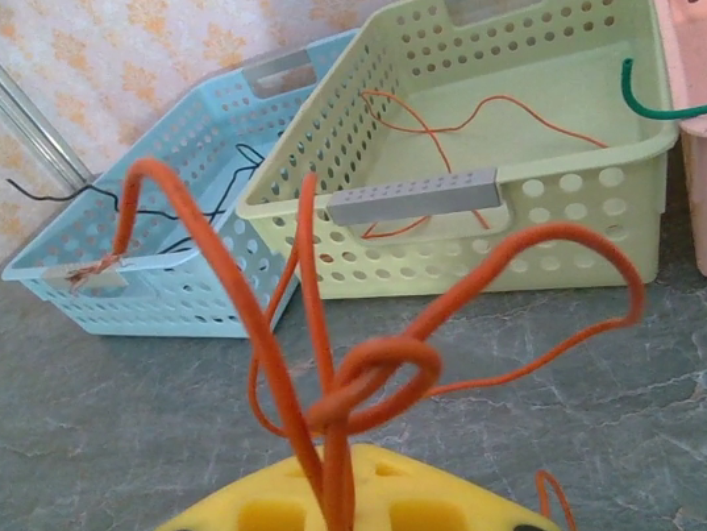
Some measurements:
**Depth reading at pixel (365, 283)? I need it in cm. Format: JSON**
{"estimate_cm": 29.8}

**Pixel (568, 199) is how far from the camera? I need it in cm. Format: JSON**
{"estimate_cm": 21.0}

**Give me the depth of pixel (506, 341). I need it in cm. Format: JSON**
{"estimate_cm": 25.1}

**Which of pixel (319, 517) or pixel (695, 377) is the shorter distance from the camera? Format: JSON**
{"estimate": "pixel (319, 517)"}

